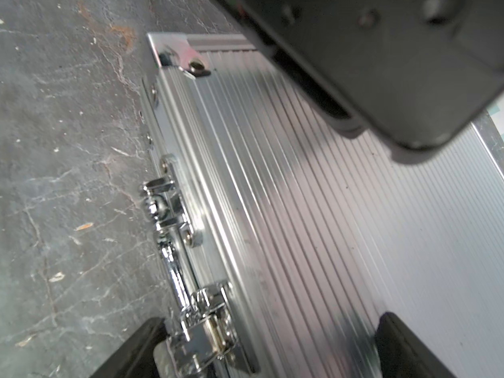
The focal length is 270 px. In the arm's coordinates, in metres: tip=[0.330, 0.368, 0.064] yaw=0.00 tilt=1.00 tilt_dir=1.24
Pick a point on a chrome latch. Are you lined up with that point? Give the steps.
Chrome latch: pixel (206, 338)
Where the gripper would land if lowered vertically: (269, 339)
Gap right in the image ≈ -0.022 m
Gap up in the image ≈ 0.000 m
Image right, in the arm's axes = (cos(yaw), sin(yaw)) = (cos(0.00), sin(0.00)) = (1.000, 0.000)
Image up, in the arm's axes = (-sin(yaw), cos(yaw)) = (0.000, 1.000)
Move = gap right × image right + gap up × image up = -0.022 × (1.000, 0.000) + 0.000 × (0.000, 1.000) = (-0.022, 0.000) m
Goal = tip + move = (0.330, 0.368) + (-0.022, 0.000) = (0.308, 0.368) m
Length of the move = √((-0.022)² + 0.000²) = 0.022 m
Lined up (within 0.02 m)? 0.022 ≥ 0.02, so no
